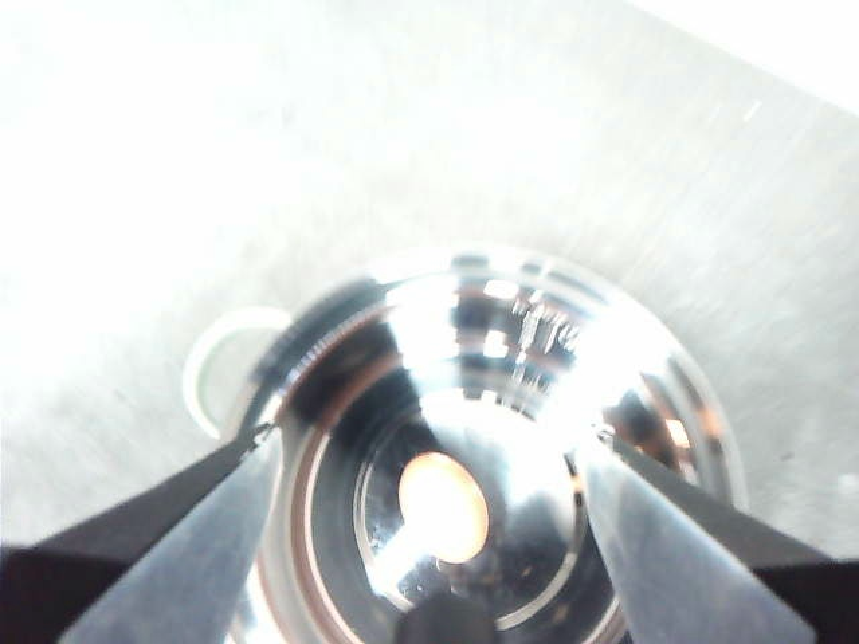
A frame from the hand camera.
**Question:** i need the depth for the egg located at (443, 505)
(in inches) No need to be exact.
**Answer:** Around 14 in.

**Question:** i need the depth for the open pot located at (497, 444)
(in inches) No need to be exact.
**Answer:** Around 15 in.

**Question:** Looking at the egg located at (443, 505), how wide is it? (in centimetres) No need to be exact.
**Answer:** Around 5 cm.

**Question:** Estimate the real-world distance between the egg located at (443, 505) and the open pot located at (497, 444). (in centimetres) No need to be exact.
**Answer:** Around 5 cm.

